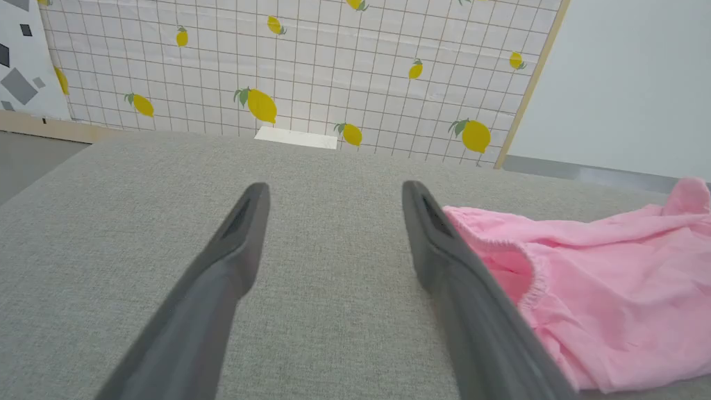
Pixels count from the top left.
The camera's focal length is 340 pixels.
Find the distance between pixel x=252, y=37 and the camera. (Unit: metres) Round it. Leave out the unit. 0.79
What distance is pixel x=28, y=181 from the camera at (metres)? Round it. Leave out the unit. 0.81
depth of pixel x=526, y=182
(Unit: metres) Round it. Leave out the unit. 0.43
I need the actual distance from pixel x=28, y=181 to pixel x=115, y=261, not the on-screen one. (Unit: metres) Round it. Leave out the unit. 0.91
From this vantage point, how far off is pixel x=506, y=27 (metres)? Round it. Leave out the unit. 0.79
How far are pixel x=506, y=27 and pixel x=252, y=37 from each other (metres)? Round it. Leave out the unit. 0.61
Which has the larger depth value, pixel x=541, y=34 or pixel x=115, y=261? pixel x=541, y=34
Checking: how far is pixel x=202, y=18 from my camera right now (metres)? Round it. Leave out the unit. 0.76
